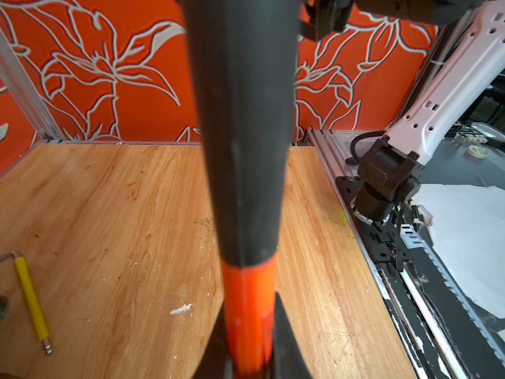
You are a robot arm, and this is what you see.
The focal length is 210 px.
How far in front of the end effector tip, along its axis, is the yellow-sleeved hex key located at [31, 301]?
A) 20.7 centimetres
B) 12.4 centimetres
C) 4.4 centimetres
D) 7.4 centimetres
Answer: B
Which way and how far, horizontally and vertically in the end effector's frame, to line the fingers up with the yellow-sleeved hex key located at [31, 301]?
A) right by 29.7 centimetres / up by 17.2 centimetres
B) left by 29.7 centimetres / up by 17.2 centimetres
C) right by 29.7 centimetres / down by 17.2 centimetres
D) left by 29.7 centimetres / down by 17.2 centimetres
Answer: D
